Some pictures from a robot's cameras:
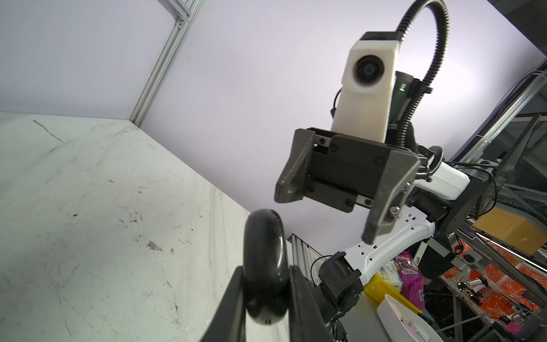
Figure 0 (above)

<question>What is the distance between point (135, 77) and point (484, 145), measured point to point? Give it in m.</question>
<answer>about 1.168 m</answer>
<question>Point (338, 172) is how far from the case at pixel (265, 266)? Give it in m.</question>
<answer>about 0.142 m</answer>
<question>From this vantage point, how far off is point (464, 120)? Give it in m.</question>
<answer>about 0.651 m</answer>
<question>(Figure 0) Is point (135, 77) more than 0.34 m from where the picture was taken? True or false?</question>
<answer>true</answer>
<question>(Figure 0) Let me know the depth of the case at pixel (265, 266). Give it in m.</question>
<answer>about 0.078 m</answer>
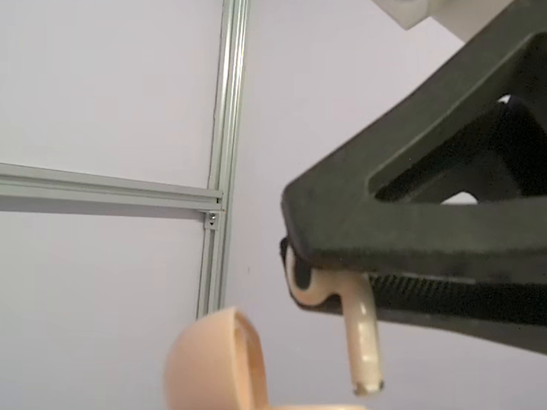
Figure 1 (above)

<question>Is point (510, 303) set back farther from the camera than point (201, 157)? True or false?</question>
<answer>false</answer>
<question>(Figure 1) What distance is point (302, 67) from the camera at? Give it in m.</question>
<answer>about 0.781 m</answer>
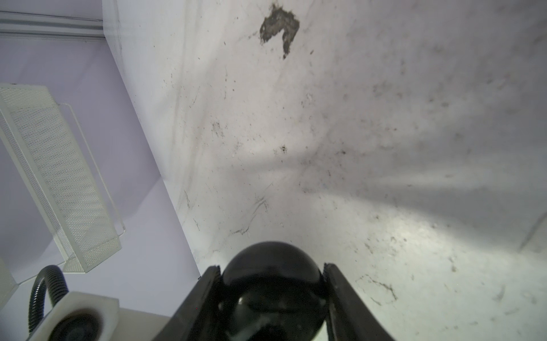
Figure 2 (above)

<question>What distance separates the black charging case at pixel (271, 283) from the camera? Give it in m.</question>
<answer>about 0.076 m</answer>
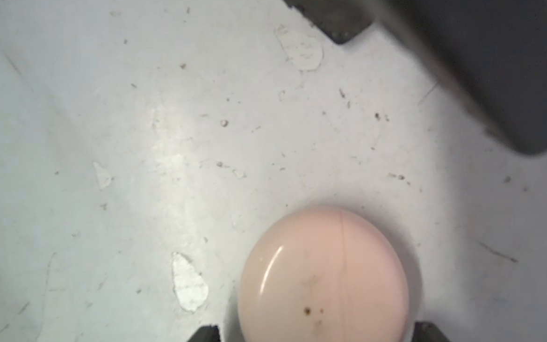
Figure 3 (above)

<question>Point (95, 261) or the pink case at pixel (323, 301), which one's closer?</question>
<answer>the pink case at pixel (323, 301)</answer>
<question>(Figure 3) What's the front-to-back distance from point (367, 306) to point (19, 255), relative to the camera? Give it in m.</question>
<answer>about 0.038 m</answer>
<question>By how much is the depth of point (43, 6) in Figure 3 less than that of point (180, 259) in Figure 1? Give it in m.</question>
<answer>0.665 m</answer>
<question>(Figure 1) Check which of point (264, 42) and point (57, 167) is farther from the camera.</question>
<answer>point (264, 42)</answer>
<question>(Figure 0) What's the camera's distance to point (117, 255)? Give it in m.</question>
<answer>about 0.293 m</answer>
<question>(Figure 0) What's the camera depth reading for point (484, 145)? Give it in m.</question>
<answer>about 0.637 m</answer>
